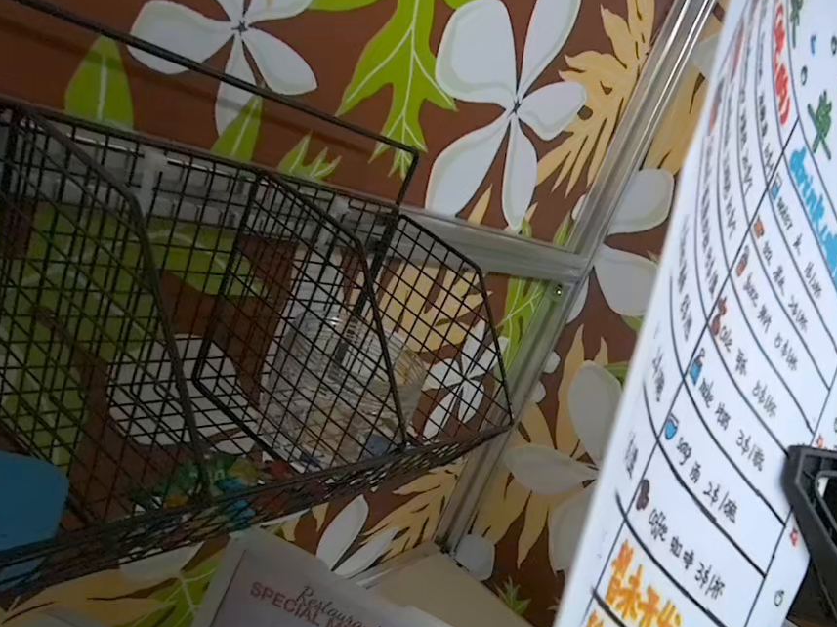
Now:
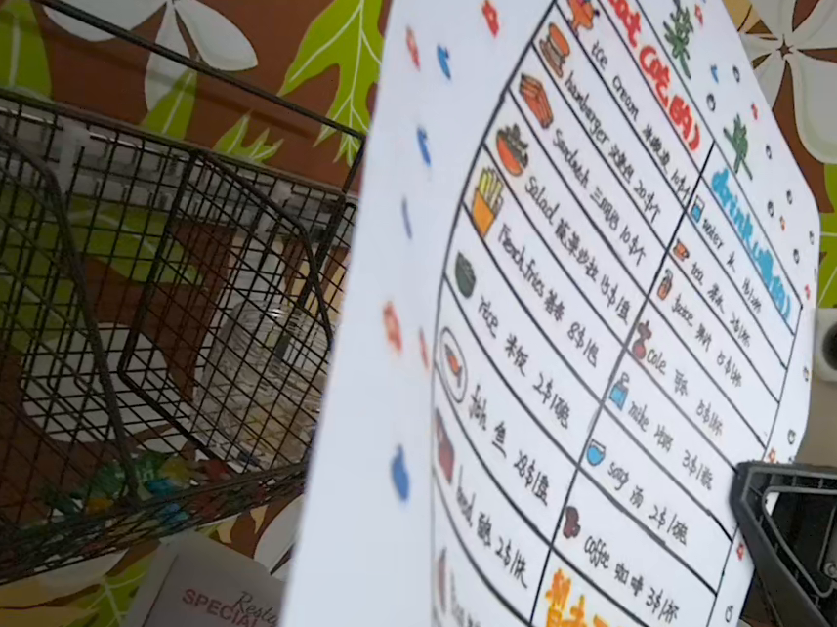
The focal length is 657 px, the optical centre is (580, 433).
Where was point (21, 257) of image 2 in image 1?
[108, 275]
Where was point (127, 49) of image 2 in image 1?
[199, 80]
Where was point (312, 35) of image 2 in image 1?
[366, 57]
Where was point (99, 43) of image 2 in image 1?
[174, 76]
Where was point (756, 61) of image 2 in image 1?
hidden
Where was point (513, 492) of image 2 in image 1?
moved
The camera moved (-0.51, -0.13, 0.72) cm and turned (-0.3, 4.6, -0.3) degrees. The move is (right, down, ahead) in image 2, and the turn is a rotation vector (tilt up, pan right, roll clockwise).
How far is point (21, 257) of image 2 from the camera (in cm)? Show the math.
Same point in image 1: (108, 275)
Lens distortion: small, but non-square pixels can throw off triangulation
Depth ≈ 29.7 cm
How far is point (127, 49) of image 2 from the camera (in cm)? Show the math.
Same point in image 1: (199, 80)
Lens distortion: small, but non-square pixels can throw off triangulation
Depth ≈ 30.6 cm
